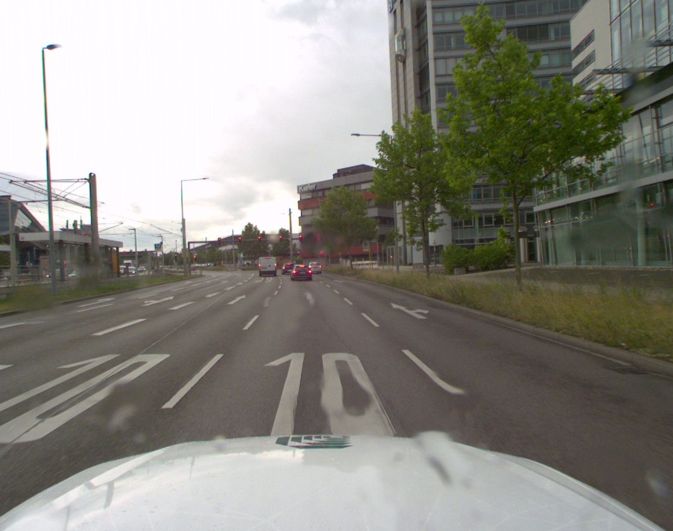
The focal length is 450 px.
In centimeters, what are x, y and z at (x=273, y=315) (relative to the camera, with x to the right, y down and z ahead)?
(-200, 153, 1404)

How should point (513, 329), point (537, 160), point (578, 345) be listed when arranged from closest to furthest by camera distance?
point (578, 345), point (513, 329), point (537, 160)

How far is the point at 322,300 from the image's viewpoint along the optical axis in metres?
19.2

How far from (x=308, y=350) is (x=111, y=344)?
412 cm

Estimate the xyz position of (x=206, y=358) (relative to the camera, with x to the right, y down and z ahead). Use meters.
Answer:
(-2.22, 1.56, 7.55)

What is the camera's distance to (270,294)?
23.5 metres

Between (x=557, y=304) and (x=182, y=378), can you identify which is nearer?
(x=182, y=378)

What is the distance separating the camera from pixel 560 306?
1083cm

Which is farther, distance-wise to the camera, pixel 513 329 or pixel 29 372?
pixel 513 329

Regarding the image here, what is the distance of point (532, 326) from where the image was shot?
407 inches

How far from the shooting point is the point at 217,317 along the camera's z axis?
13.5 metres

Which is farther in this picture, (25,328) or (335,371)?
(25,328)

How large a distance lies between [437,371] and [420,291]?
1478cm

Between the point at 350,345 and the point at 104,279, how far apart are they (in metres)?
26.5

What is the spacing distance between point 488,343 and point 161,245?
4508 cm

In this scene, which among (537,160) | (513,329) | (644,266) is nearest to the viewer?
(513,329)

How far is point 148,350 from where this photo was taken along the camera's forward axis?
8247mm

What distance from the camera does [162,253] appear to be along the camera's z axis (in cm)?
4787

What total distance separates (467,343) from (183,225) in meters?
47.3

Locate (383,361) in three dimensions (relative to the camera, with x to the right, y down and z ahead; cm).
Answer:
(73, 151, 734)

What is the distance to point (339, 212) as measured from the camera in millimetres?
50589

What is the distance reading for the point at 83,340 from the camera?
949cm

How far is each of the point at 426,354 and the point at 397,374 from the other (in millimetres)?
1519
